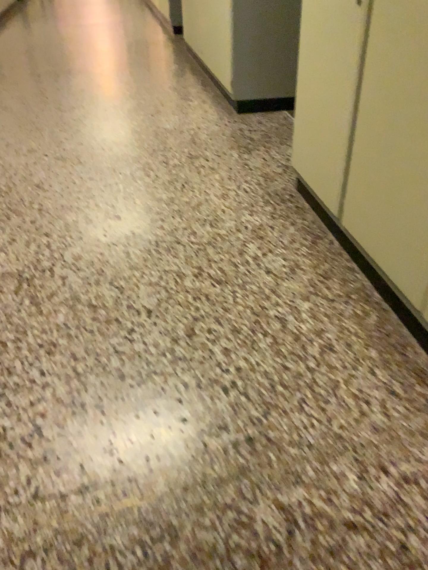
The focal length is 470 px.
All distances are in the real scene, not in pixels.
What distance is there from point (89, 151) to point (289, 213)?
5.24 feet

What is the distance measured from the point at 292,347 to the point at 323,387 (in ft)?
0.64

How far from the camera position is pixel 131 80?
15.9 feet

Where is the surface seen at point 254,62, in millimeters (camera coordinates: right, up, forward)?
(301, 1587, 3473)

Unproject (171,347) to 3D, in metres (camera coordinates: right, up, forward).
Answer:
(-0.15, -0.24, 1.68)

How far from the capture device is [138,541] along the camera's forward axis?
3.80 ft

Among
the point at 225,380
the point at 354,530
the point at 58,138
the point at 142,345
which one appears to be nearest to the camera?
the point at 354,530

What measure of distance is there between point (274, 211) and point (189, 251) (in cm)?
54

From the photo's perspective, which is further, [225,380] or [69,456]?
[225,380]

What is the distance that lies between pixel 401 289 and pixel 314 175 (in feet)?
2.61

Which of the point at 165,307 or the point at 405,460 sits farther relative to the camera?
the point at 165,307

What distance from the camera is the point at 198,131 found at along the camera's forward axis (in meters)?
3.45

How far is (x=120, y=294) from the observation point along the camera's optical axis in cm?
195

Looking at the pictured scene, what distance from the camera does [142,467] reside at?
131 cm

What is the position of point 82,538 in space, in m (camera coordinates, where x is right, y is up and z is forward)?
(-0.32, -0.64, 1.17)

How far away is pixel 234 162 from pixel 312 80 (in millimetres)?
946

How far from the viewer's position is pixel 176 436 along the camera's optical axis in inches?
54.6

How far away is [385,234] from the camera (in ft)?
5.46

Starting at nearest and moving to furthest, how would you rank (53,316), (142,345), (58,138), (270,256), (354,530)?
1. (354,530)
2. (142,345)
3. (53,316)
4. (270,256)
5. (58,138)

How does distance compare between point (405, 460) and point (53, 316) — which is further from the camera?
point (53, 316)

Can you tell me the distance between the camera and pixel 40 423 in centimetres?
145

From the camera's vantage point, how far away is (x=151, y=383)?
5.11 feet

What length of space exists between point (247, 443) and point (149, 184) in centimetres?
180
